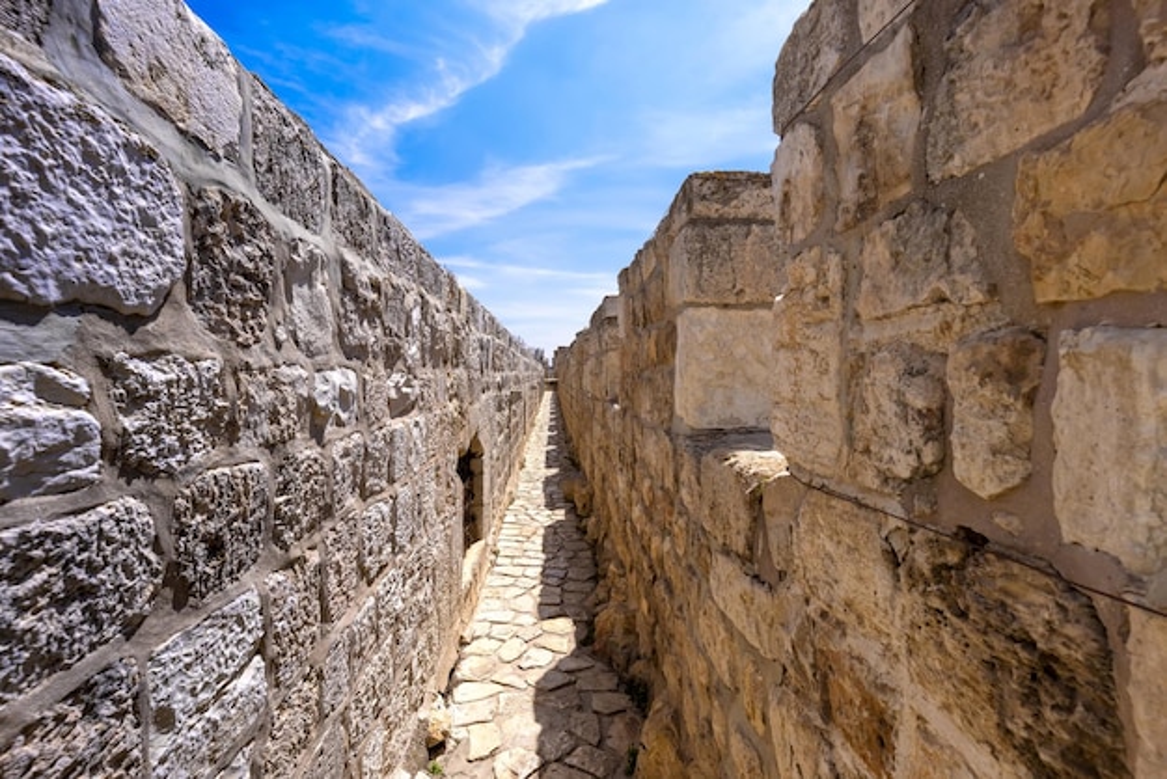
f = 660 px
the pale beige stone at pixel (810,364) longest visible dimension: 0.54 m
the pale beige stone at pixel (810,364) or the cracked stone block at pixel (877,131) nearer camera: The cracked stone block
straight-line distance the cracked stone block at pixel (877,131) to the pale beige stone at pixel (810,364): 0.54 m
